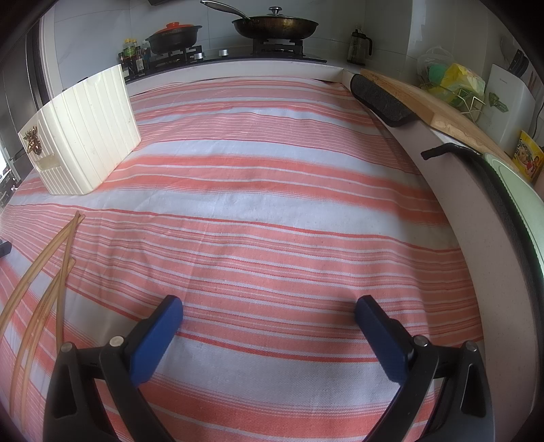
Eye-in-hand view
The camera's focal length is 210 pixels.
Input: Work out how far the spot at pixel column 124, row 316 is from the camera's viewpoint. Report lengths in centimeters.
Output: 9.9 cm, roughly.
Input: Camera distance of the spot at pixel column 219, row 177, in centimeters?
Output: Roughly 17.1 cm.
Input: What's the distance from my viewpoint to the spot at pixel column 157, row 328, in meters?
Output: Approximately 0.075 m.
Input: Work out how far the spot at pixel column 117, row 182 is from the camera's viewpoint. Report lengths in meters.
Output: 0.178 m, roughly.
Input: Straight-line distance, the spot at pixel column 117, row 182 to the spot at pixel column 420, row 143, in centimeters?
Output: Around 32.8 cm.
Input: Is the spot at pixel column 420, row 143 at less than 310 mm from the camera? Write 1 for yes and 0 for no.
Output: 1
